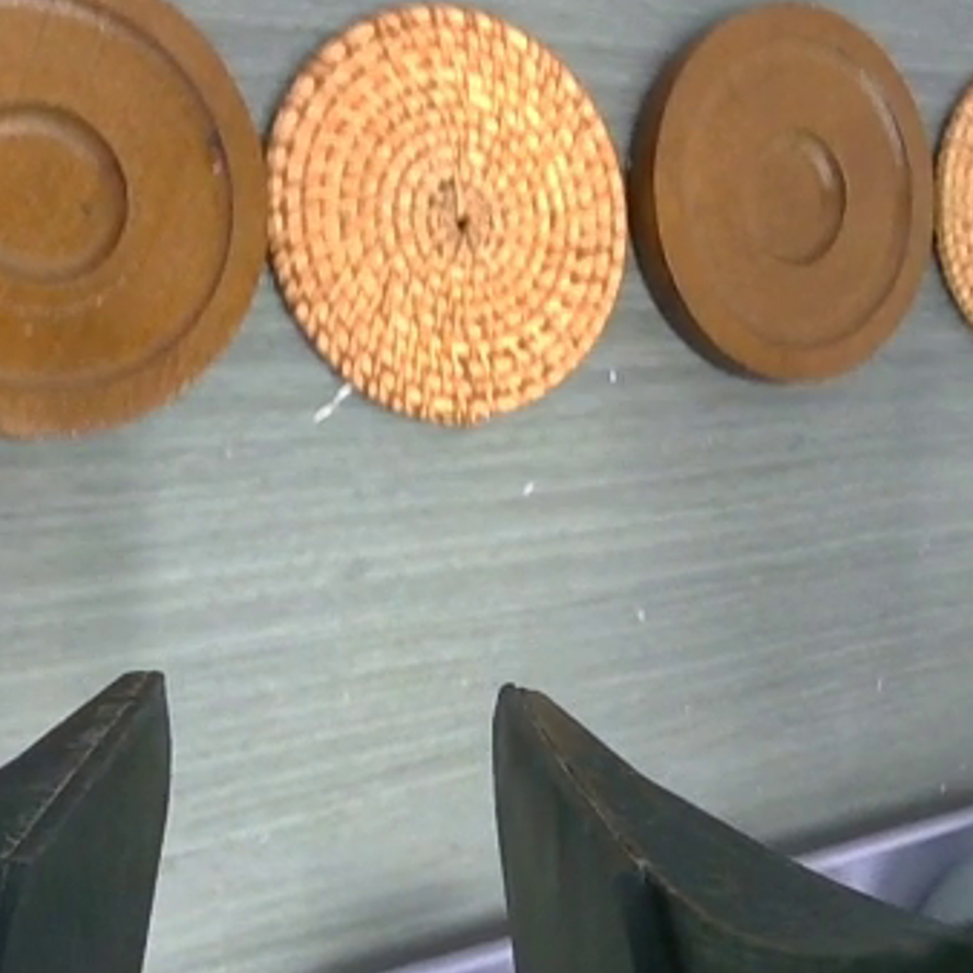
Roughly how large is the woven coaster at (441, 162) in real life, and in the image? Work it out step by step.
Actual span ≈ 10.6 cm
Edges: (446, 7), (446, 421)
Apparent span = 421 - 7 = 414 px
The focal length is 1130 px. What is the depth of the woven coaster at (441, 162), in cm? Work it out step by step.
Distance = focal length · actual span / apparent span = 1130 · 10.6 / 414 = 28.9 cm
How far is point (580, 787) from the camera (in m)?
0.103
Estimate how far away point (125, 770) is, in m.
0.119
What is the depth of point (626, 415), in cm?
32.7
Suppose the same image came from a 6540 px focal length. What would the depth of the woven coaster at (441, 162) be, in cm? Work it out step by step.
Distance = focal length · actual span / apparent span = 6540 · 10.6 / 414 = 167.4 cm
